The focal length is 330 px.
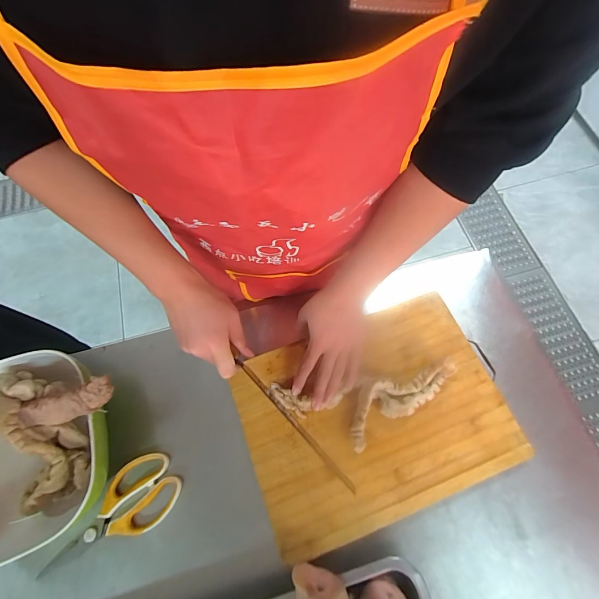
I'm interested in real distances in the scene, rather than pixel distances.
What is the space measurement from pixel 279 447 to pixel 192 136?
41.2cm

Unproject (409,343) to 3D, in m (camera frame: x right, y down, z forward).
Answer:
(0.179, 0.072, 0.531)

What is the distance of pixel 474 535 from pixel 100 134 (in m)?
0.605

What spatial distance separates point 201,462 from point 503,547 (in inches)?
17.41

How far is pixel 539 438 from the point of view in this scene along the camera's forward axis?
1.562 ft

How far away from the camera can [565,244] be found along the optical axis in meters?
1.534

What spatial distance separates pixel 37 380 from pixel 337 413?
1.398ft

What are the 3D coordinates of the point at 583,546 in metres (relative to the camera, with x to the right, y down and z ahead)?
(0.380, 0.331, 0.435)

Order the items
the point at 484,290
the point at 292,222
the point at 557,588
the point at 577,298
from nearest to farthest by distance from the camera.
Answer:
the point at 292,222 → the point at 557,588 → the point at 484,290 → the point at 577,298

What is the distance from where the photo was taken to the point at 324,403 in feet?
1.573

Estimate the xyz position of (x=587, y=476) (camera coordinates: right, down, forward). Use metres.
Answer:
(0.404, 0.248, 0.456)

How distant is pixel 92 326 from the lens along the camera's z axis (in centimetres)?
142.5

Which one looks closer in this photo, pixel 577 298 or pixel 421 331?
pixel 421 331

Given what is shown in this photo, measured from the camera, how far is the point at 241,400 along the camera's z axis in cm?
49.7

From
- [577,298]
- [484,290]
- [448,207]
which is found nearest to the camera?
[448,207]

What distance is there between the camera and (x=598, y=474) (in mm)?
458

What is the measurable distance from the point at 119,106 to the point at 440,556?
0.594 meters

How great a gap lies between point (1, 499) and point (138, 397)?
223mm

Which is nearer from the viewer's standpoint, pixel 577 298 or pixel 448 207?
pixel 448 207

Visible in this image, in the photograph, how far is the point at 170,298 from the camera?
1.270ft

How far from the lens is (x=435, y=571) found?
0.434 m

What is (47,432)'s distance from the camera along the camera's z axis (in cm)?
44.4
